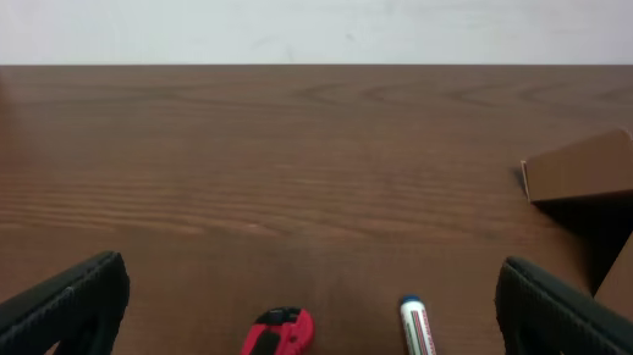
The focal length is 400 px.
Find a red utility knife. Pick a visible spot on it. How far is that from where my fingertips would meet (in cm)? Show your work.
Where the fingertips would meet: at (305, 276), depth ~ 9.5 cm
Red utility knife: at (279, 336), depth ~ 24.1 cm
Forward = object depth - fingertip depth = 24.1 - 9.5 = 14.6 cm
Right of the fingertips ~ -1.7 cm
Down from the fingertips ~ 8.8 cm
Straight-line distance = sqrt(forward**2 + right**2 + down**2) = sqrt(14.6**2 + (-1.7)**2 + 8.8**2) = 17.1 cm
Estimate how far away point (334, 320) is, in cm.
26.0
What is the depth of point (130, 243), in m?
0.318
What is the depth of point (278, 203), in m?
0.355
